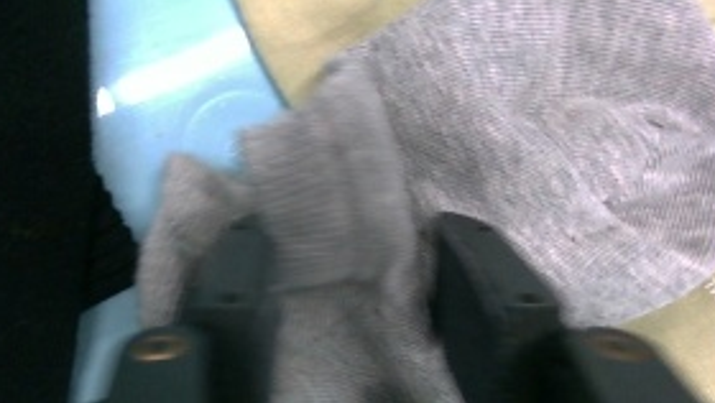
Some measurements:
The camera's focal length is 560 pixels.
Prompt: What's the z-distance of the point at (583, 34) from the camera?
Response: 0.112 m.

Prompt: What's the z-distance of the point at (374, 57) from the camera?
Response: 0.095 m.

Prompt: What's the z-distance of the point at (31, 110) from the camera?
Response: 0.081 m.

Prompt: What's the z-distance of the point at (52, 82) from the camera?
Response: 0.083 m.

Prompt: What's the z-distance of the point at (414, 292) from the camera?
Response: 0.085 m.

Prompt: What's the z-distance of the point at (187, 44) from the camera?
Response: 0.104 m.

